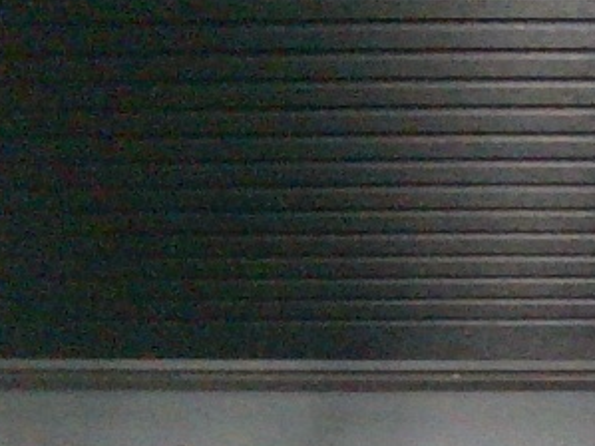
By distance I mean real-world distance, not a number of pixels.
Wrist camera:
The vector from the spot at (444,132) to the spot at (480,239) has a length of 4.1 inches.
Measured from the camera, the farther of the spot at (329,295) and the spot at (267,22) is the spot at (329,295).
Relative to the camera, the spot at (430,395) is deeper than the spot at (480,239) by 4.6 inches.
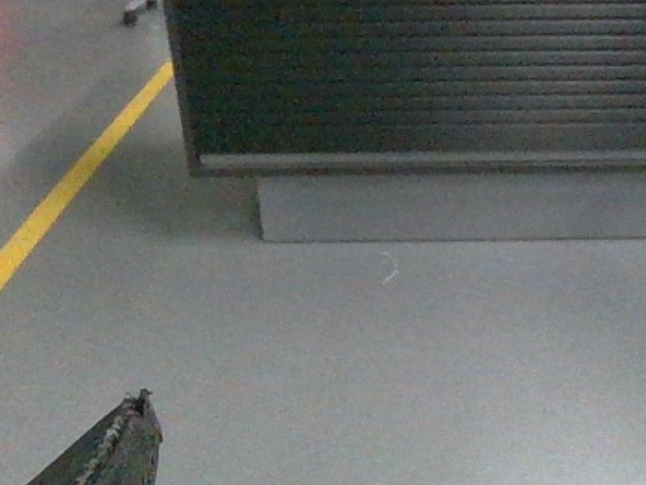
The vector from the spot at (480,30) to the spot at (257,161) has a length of 15.4 inches.
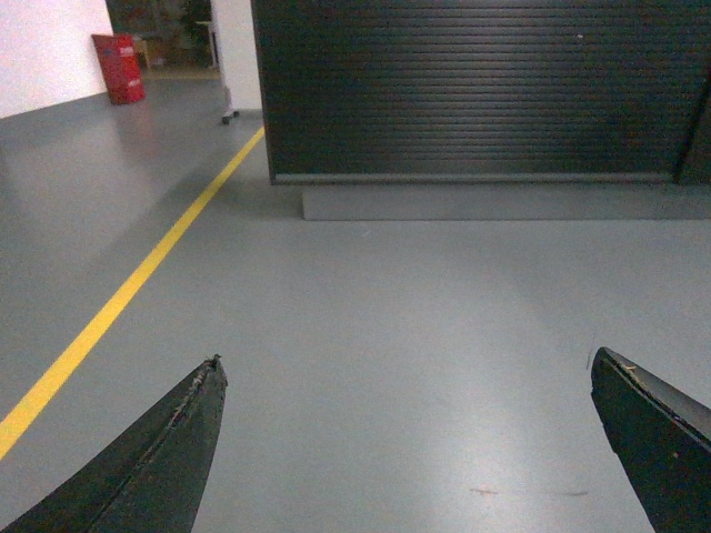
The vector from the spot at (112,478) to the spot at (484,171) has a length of 57.4 inches.
